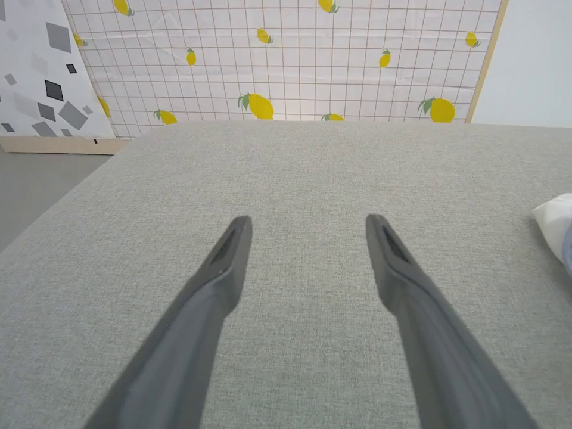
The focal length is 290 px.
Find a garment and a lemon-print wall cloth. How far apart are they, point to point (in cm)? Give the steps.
Garment: pixel (553, 213), depth ≈ 23.1 cm
Lemon-print wall cloth: pixel (193, 60), depth ≈ 90.7 cm
Gap in the image plane ≈ 70.2 cm
Depth gap = 90.7 − 23.1 = 67.6 cm
Straight-line distance = √(gap in the image plane² + depth gap²) = √(70.2² + 67.6²) = 97.5 cm
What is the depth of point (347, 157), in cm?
35.3
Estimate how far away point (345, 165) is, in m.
0.336
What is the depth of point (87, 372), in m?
0.179
